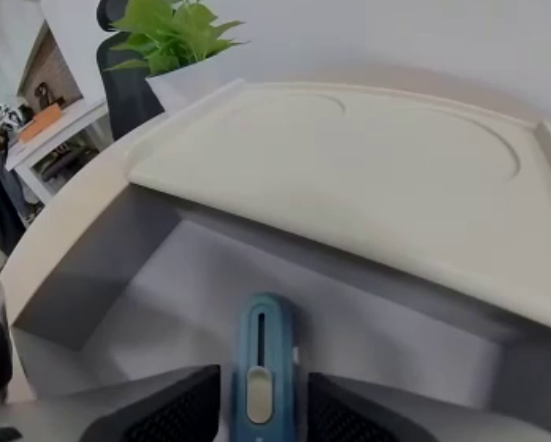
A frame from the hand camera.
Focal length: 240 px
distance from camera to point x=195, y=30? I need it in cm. 23.8 centimetres
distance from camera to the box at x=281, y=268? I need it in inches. 5.9 inches
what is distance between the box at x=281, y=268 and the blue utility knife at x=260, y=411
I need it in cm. 8.5 centimetres
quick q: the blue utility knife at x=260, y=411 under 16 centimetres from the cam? yes
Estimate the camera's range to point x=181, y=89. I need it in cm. 28.5 centimetres
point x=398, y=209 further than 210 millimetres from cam no
